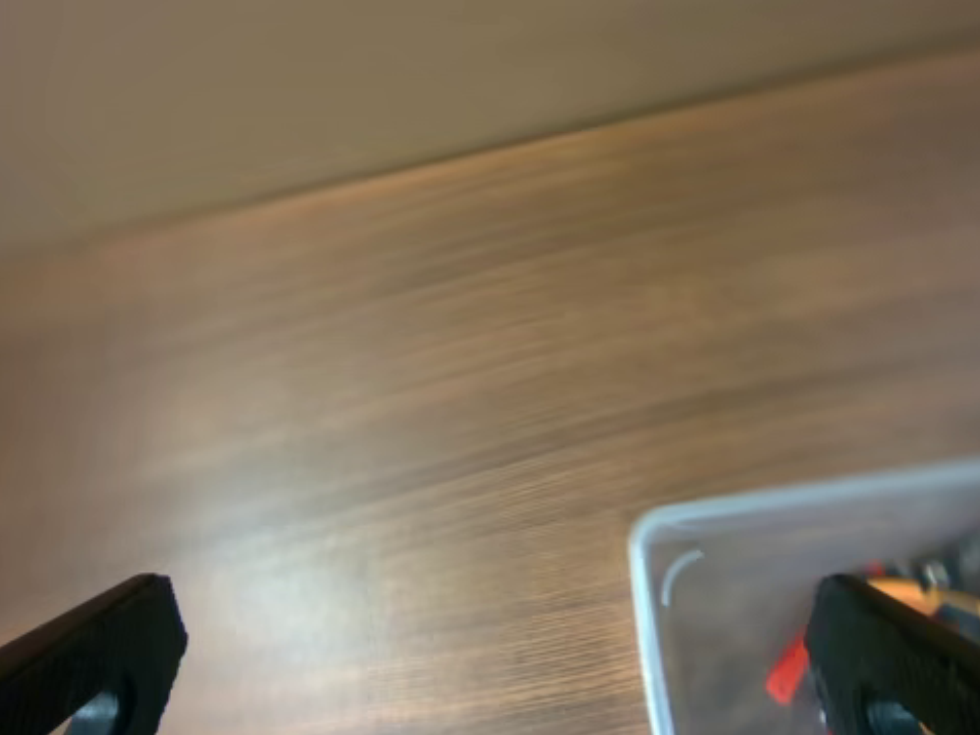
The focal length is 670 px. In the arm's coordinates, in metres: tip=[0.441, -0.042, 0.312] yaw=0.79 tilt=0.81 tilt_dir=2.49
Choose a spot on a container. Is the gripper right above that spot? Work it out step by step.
Container: pixel (734, 553)
Where the gripper would land: (573, 608)
Gap right in the picture ≈ 0.096 m
Gap up in the picture ≈ 0.032 m
Picture right, in the arm's axes = (cos(yaw), sin(yaw)) = (cos(0.79), sin(0.79)) = (0.704, 0.710)
Picture up, in the arm's axes = (-sin(yaw), cos(yaw)) = (-0.710, 0.704)
Move = gap right * picture right + gap up * picture up = 0.096 * (0.704, 0.710) + 0.032 * (-0.710, 0.704) = (0.045, 0.091) m
Target = tip + move = (0.441, -0.042) + (0.045, 0.091) = (0.486, 0.049) m
Length of the move = sqrt(0.045^2 + 0.091^2) = 0.102 m
Lined up (within 0.02 m)? 0.102 >= 0.02, so no
